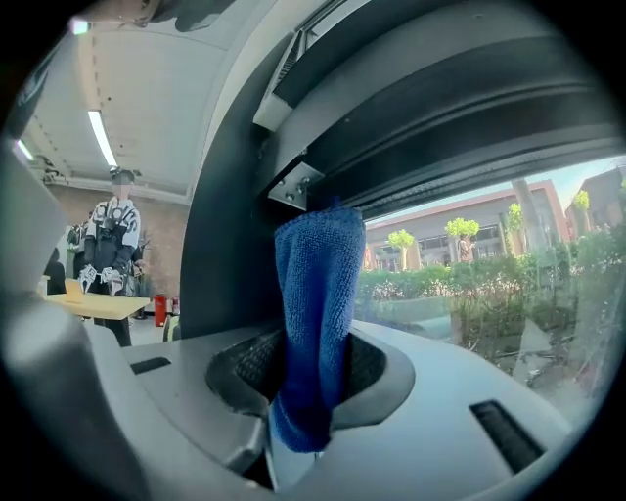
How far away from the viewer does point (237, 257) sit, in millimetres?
103 millimetres.
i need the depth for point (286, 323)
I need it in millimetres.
82 millimetres.
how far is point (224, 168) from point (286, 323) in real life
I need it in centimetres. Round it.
12 centimetres.
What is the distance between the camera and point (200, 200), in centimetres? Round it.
9 centimetres.
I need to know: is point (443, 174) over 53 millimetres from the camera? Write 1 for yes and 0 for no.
1
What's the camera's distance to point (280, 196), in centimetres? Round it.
13 centimetres.
